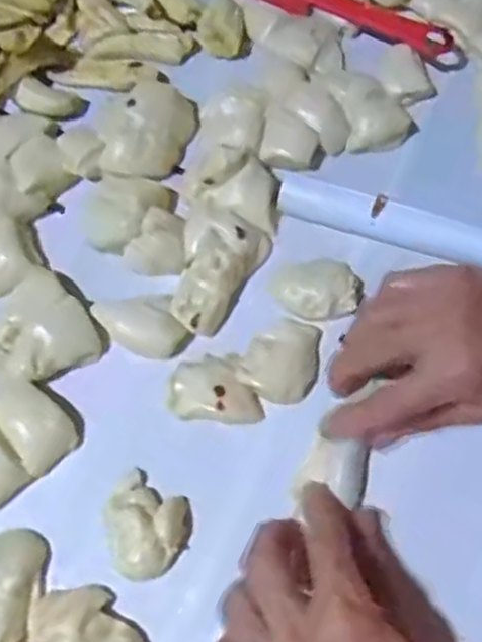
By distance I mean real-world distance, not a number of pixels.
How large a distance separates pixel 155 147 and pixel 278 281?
0.117 metres

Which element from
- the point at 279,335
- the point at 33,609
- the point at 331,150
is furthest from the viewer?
the point at 331,150

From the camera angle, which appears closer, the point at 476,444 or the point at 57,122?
the point at 476,444

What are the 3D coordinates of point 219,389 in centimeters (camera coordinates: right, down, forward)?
(-1.1, 3.7, 40.6)

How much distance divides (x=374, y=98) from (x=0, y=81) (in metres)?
0.240

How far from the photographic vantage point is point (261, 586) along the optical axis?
0.338 meters

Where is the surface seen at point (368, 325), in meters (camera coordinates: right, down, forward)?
(0.066, 0.002, 0.371)

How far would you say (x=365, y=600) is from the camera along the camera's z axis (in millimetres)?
318

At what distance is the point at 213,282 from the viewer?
425 millimetres

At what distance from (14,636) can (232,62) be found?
1.194ft

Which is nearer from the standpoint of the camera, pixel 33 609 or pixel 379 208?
pixel 33 609

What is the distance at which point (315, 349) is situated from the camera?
416 millimetres

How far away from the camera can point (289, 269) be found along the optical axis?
442mm

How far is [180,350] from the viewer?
1.409ft

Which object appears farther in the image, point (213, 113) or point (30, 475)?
point (213, 113)

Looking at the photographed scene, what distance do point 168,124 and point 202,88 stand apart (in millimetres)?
41

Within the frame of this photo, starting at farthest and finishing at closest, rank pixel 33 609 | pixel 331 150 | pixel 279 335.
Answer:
pixel 331 150 → pixel 279 335 → pixel 33 609

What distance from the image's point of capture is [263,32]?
50.1cm

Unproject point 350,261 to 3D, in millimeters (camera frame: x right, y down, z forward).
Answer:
(67, -36, 439)

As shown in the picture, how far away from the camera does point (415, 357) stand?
0.367m

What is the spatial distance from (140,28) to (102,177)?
116mm

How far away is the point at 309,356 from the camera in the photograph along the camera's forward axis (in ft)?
1.359

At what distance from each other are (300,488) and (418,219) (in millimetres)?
172
